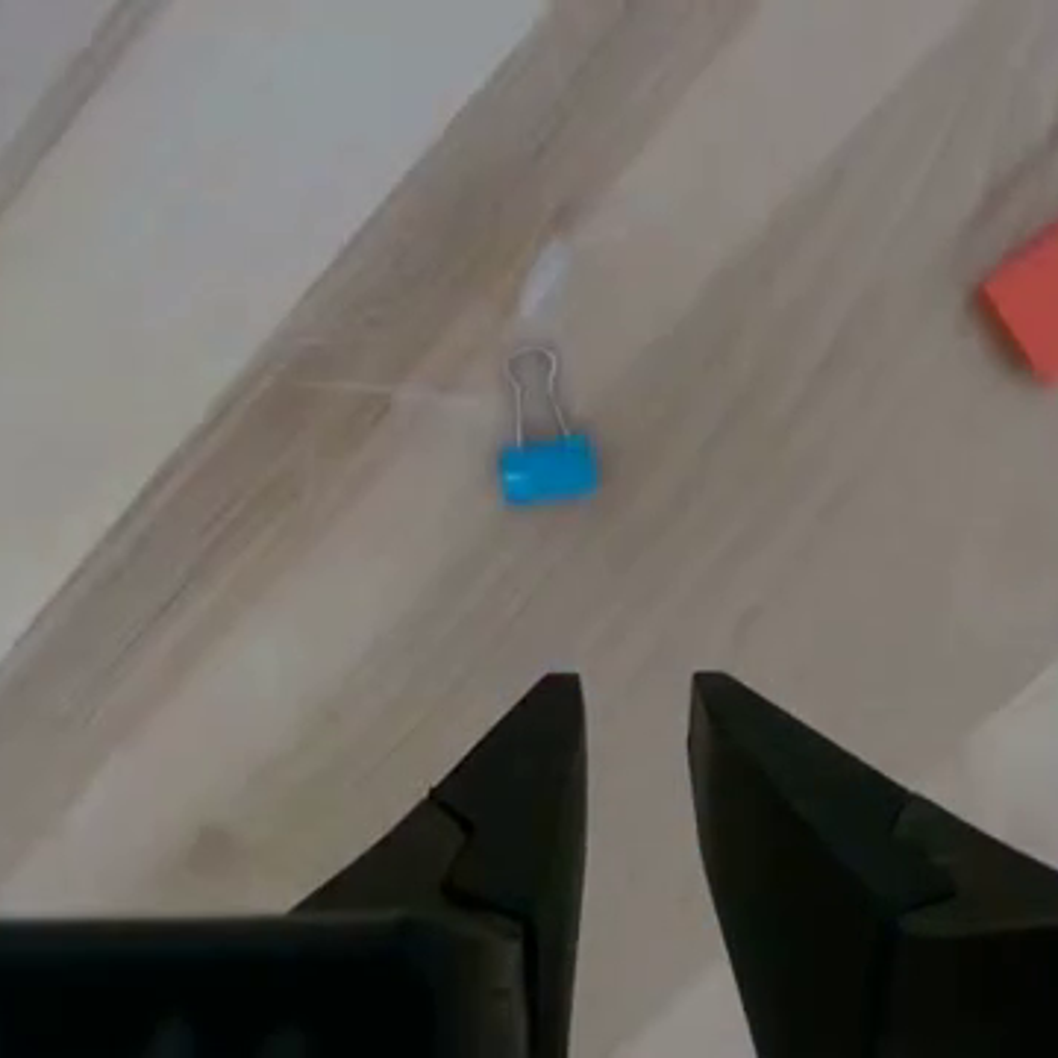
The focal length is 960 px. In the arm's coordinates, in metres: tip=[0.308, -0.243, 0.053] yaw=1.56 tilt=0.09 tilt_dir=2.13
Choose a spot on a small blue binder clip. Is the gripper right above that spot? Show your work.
Small blue binder clip: at (545, 468)
Spot straight below the gripper: (574, 557)
Gap right in the picture: about -0.006 m
Gap up in the picture: about 0.016 m
Picture right, in the arm's axes = (cos(yaw), sin(yaw)) = (cos(1.56), sin(1.56)) = (0.011, 1.000)
Picture up, in the arm's axes = (-sin(yaw), cos(yaw)) = (-1.000, 0.011)
Move = gap right * picture right + gap up * picture up = -0.006 * (0.011, 1.000) + 0.016 * (-1.000, 0.011) = (-0.016, -0.006) m
New position = tip + move = (0.308, -0.243) + (-0.016, -0.006) = (0.292, -0.249) m
Length of the move = sqrt((-0.016)^2 + (-0.006)^2) = 0.017 m
Lined up (within 0.02 m)? 0.017 < 0.02, so yes
